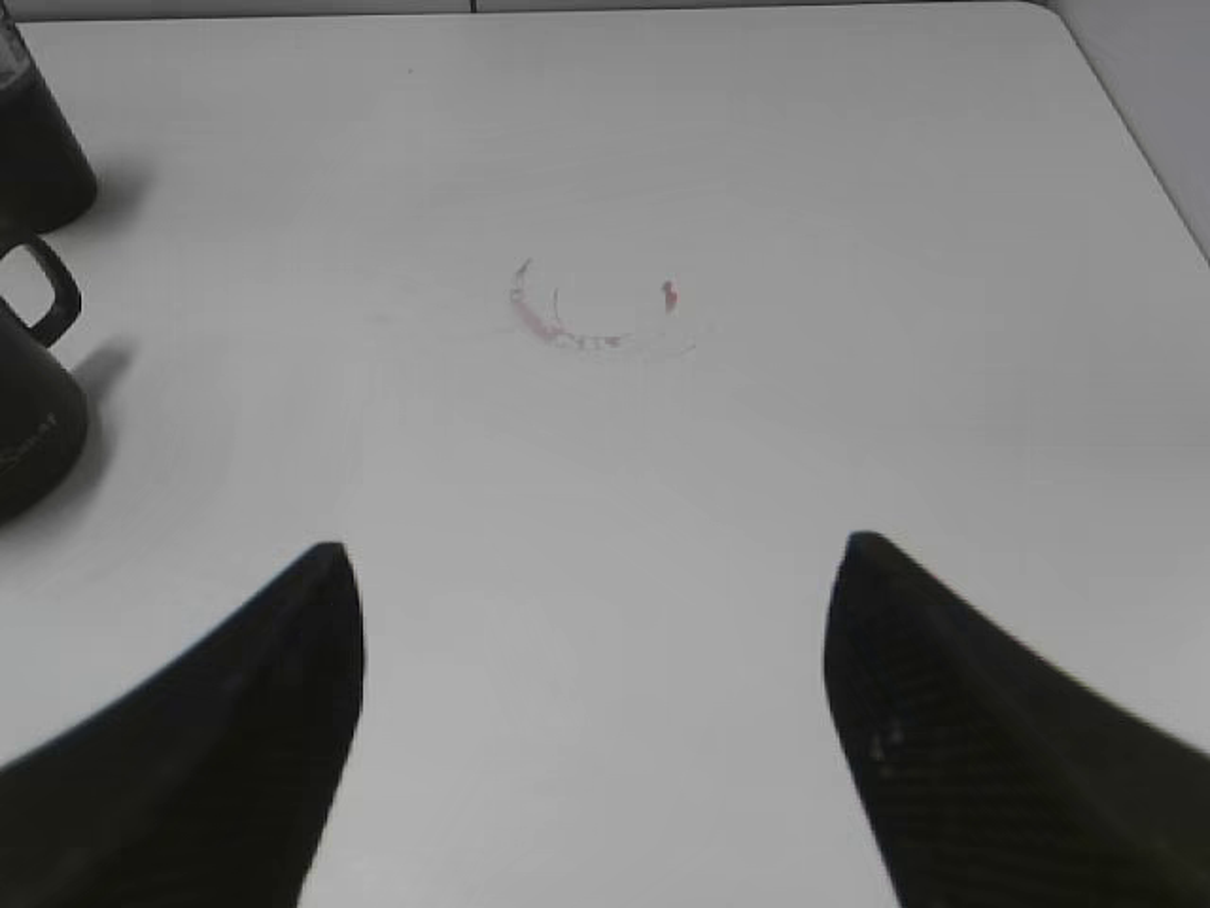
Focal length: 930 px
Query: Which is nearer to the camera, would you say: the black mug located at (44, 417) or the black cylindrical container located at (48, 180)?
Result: The black mug.
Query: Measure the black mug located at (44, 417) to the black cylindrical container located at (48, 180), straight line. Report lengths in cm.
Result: 17.3 centimeters.
